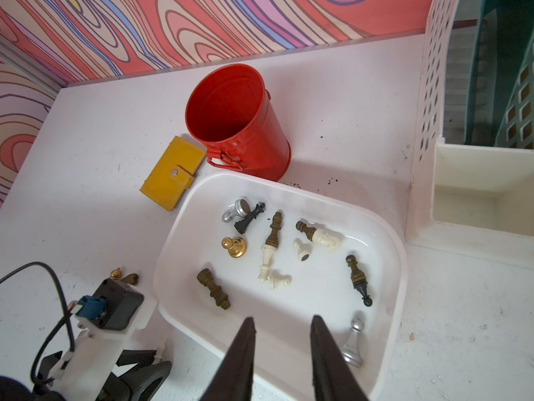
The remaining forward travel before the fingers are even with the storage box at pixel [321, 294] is 4.9 in.
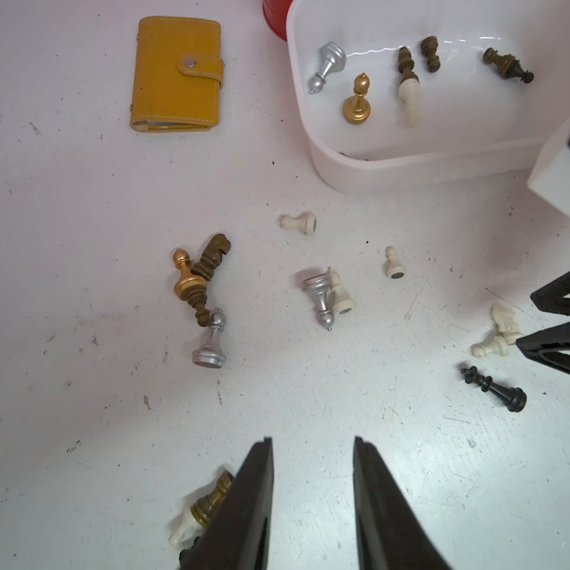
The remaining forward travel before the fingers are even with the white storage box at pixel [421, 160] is 6.7 in.
